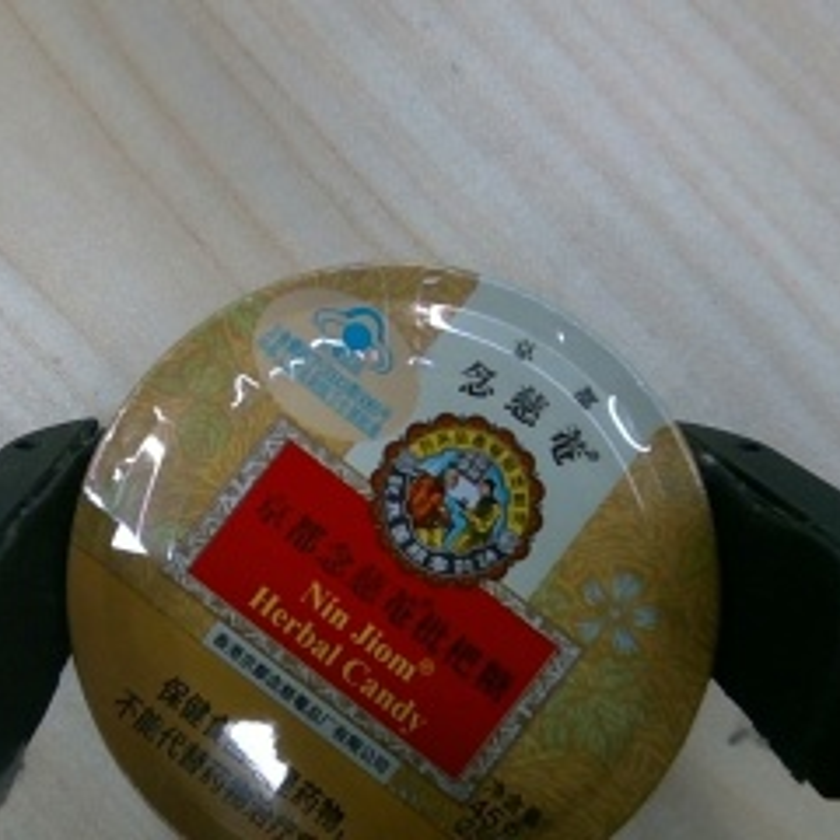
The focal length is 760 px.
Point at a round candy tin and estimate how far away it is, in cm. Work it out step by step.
Pixel: (397, 575)
Endpoints: (75, 551), (712, 551)
Size in the image = 712 − 75 = 637 px
True size ≈ 6.1 cm
Depth = focal length × true size / size in the image = 760 × 6.1 / 637 = 7.3 cm
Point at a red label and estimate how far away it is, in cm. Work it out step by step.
Pixel: (418, 645)
Endpoints: (238, 504), (506, 713)
Size in the image = √((506 − 238)² + (713 − 504)²) = 340 px
True size ≈ 3.2 cm
Depth = focal length × true size / size in the image = 760 × 3.2 / 340 = 7.2 cm
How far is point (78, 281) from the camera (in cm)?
10.5
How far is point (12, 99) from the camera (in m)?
0.106
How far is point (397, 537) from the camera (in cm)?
7.1
